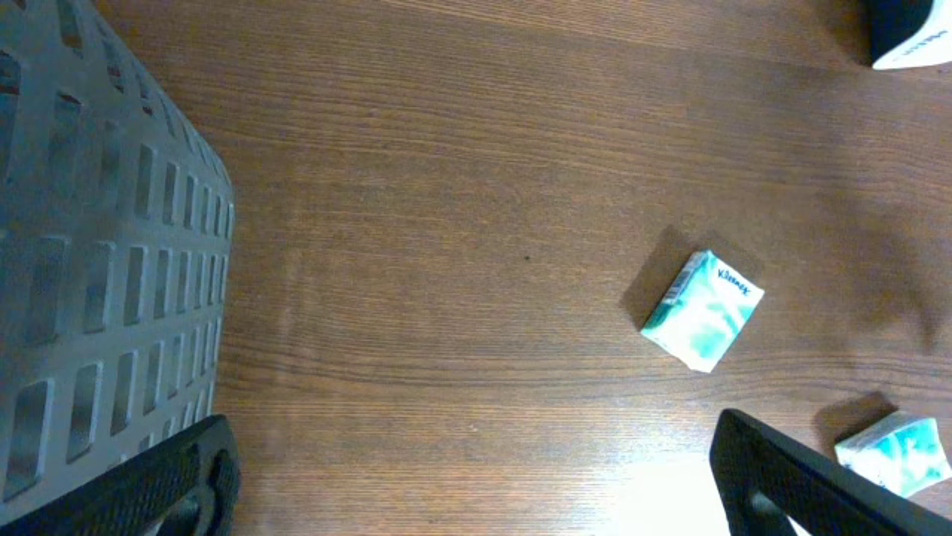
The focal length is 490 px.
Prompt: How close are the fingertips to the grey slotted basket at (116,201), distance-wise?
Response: Close to 135 mm.

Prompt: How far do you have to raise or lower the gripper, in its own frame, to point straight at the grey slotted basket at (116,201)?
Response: Move 26 mm up.

